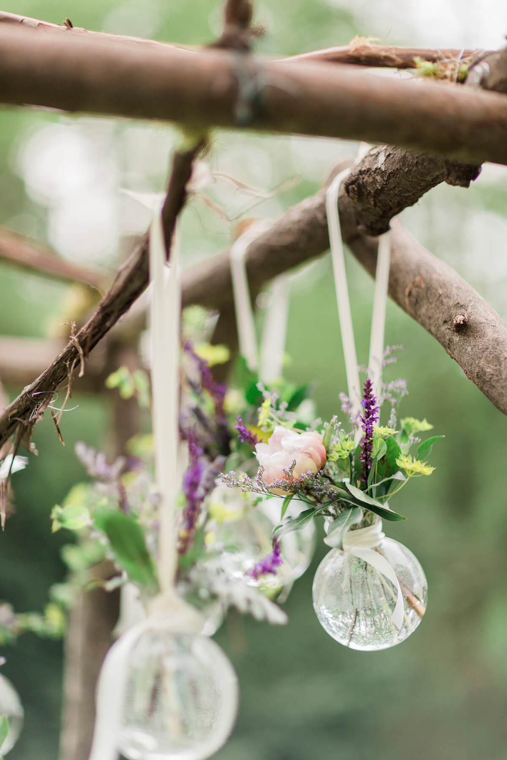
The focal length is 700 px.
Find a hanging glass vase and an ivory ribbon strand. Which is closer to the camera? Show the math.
Hanging glass vase: pixel (370, 591), depth ≈ 42.0 cm
Ivory ribbon strand: pixel (165, 390), depth ≈ 46.5 cm
Depths: 42.0 < 46.5
Answer: hanging glass vase
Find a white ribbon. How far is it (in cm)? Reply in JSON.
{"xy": [247, 311], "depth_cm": 64.5}
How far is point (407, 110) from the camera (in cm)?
29.7
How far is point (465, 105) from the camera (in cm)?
30.0
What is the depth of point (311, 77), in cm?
29.4
